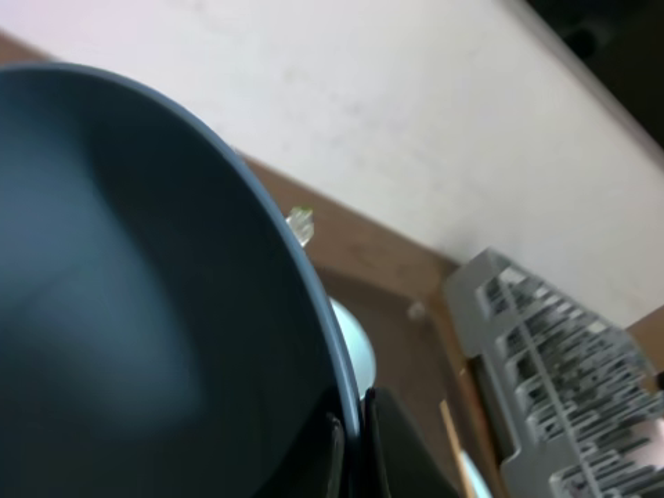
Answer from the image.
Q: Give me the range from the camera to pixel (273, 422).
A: Around 130 mm.
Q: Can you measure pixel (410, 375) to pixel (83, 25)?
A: About 548 mm, straight-line.
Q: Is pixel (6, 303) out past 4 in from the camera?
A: yep
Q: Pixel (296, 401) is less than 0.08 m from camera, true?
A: nope
